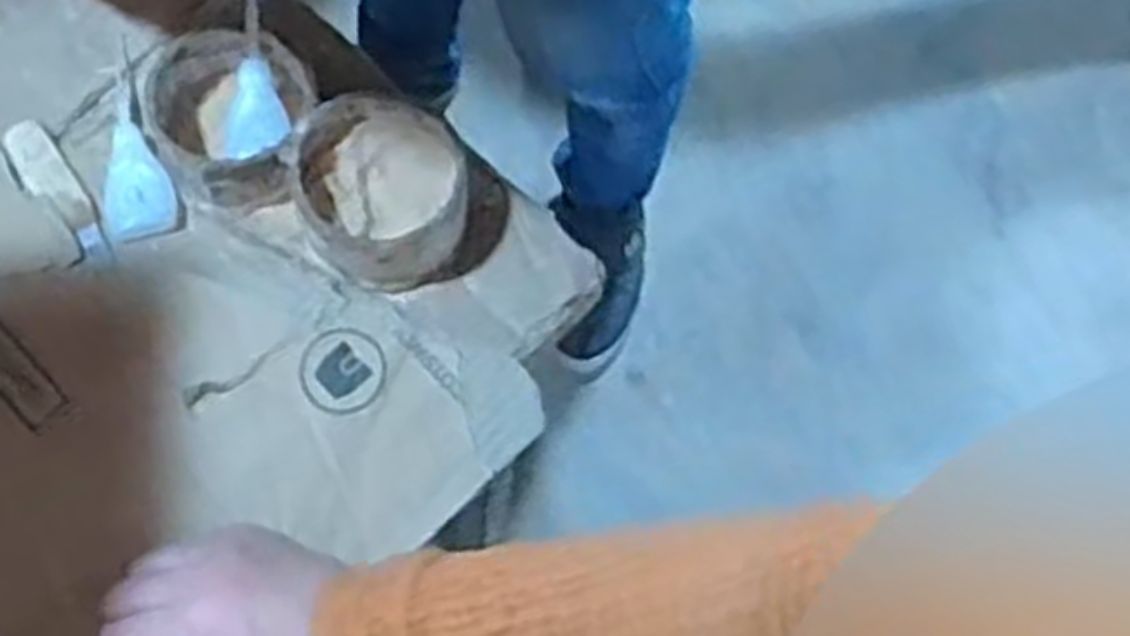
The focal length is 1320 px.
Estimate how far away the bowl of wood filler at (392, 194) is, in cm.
63.6
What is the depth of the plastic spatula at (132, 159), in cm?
67.9
